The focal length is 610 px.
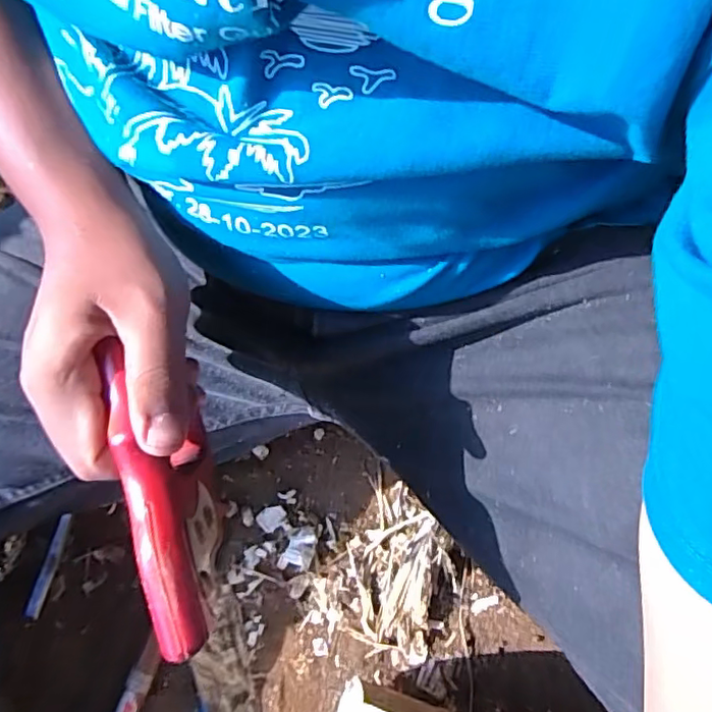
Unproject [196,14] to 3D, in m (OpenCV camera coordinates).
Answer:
(-0.048, -0.102, 0.184)

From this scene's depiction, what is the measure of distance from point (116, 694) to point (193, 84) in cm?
47.9

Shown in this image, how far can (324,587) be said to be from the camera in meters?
0.52

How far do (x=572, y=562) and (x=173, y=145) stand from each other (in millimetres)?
260

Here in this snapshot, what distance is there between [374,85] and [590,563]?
0.769ft

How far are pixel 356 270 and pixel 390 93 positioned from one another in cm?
8.7

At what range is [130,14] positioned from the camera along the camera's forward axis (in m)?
0.20

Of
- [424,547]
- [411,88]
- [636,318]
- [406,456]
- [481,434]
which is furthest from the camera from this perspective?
[424,547]

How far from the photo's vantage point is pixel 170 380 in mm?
251

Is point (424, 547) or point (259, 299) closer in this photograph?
point (259, 299)

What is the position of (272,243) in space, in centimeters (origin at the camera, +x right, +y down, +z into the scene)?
(-3.8, -5.1, 27.8)

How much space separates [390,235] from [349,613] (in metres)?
0.37

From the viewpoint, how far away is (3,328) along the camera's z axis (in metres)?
0.37

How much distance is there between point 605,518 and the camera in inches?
11.01

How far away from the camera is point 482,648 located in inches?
20.16

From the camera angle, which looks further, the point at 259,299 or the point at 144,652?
the point at 144,652

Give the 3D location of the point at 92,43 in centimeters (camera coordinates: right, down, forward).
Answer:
(-10.0, -12.0, 23.6)

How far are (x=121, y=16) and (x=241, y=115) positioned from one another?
48 millimetres

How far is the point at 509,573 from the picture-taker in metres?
0.33

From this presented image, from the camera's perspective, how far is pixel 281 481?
0.54m

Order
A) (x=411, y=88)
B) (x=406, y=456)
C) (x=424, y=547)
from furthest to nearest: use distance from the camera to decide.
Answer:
(x=424, y=547) → (x=406, y=456) → (x=411, y=88)

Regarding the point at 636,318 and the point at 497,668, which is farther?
the point at 497,668

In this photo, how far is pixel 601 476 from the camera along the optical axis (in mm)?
282
